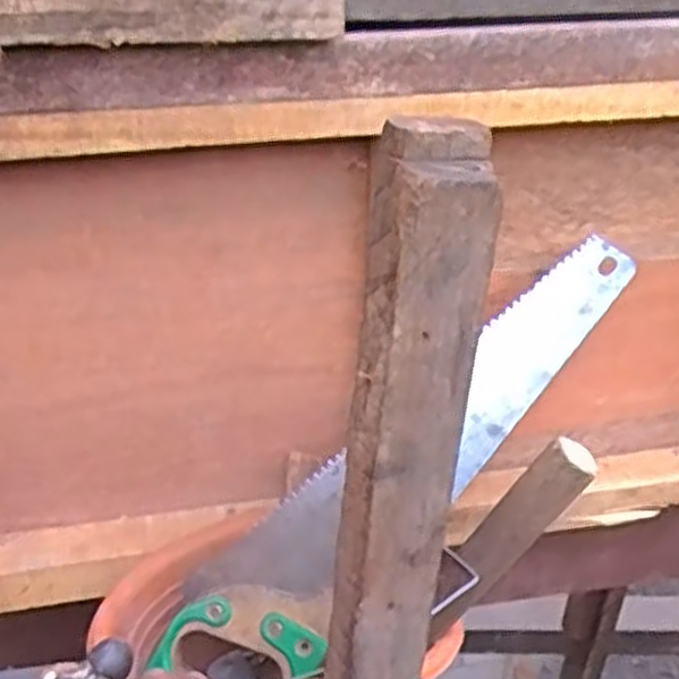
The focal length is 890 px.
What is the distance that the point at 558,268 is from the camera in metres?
0.74

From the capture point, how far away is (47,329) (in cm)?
71.1

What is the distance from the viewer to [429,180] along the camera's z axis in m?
0.39

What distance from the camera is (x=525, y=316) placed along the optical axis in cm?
73.4

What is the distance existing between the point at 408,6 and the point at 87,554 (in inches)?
19.90

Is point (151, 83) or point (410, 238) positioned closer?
point (410, 238)

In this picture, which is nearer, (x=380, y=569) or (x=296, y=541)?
(x=380, y=569)

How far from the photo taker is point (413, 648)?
1.680ft

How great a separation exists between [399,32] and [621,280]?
0.27 m

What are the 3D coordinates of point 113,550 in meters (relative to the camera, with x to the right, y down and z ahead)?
(-0.198, 0.185, 0.757)

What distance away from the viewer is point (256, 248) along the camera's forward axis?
713 millimetres

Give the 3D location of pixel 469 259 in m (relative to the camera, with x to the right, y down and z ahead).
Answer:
(0.058, -0.035, 0.404)

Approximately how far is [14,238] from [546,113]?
0.40 m

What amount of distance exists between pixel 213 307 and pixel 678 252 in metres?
0.41

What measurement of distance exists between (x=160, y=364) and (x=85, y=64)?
262 millimetres

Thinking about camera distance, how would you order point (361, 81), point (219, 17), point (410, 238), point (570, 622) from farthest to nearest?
point (570, 622) > point (361, 81) > point (219, 17) > point (410, 238)

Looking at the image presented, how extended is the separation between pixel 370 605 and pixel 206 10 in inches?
14.51

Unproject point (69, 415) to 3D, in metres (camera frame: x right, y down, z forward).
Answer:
(-0.232, 0.065, 0.747)

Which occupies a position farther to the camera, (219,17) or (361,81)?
(361,81)

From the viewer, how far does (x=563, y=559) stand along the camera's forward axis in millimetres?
913

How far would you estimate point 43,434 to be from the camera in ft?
2.46

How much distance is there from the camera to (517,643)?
1863 millimetres

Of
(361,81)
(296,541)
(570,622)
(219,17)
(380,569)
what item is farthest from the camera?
(570,622)
